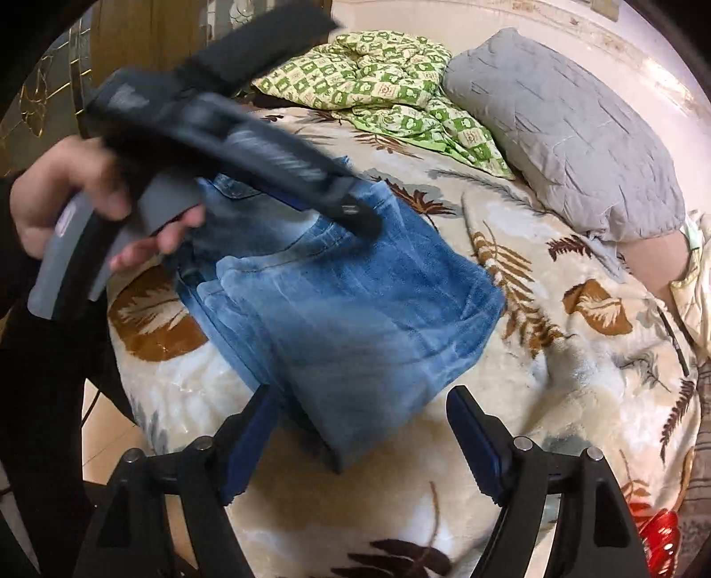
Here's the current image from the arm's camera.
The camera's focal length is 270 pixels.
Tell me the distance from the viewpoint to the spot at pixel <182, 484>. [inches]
2.0 in
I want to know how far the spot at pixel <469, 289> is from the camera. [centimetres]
19.5 cm
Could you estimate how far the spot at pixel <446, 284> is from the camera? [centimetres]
20.0 cm
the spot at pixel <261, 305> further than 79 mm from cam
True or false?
true
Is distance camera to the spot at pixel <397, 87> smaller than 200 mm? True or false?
false
